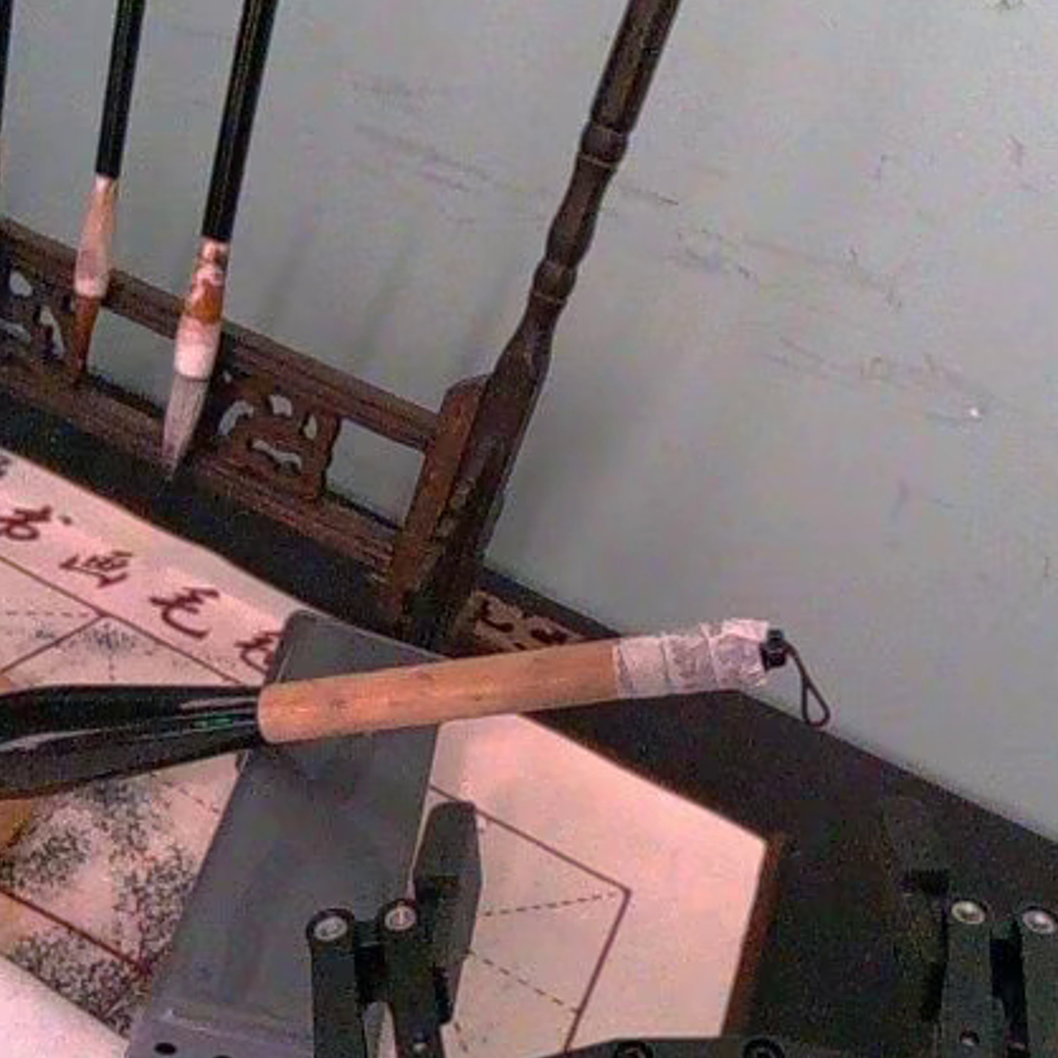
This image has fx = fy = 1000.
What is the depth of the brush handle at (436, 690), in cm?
21.9
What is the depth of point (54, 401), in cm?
34.2
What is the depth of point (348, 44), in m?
0.40
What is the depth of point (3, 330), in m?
0.35
